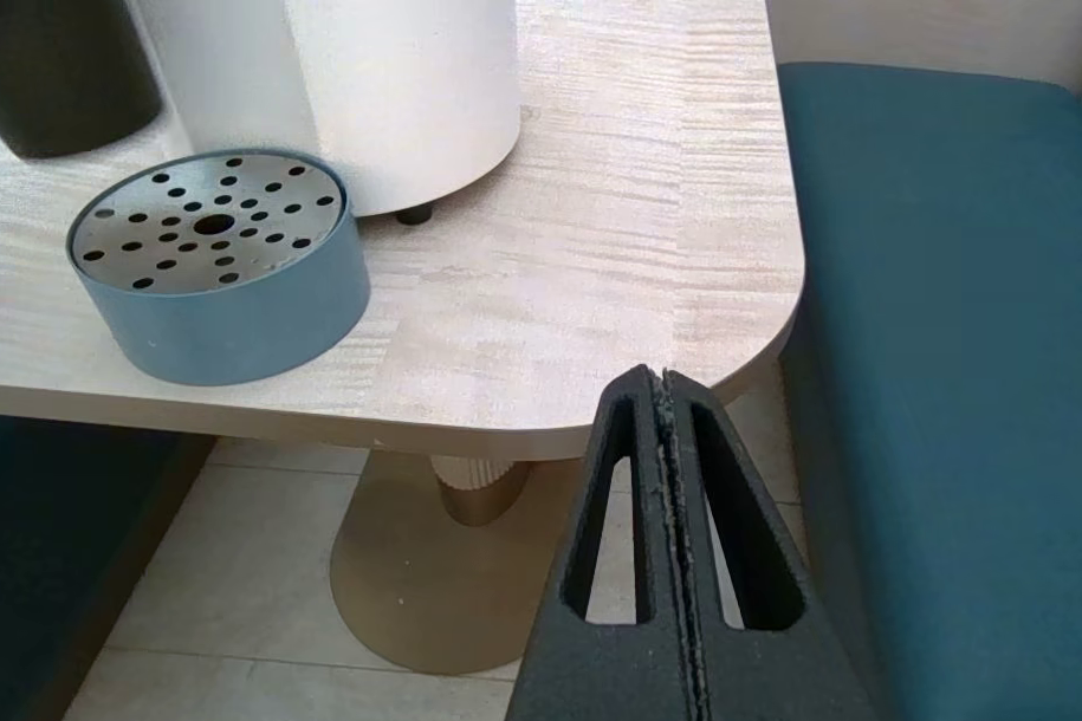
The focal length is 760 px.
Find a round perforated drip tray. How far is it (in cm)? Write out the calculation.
Location: (218, 216)
Edge pixels: (71, 249), (343, 196)
Apparent span = sqrt((343 - 71)^2 + (249 - 196)^2) = 277 px
Real span: about 11.6 cm
Depth = focal length * real span / apparent span = 760 * 11.6 / 277 = 31.8 cm
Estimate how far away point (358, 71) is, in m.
0.355
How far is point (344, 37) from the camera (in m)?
0.343
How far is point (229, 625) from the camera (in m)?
1.052
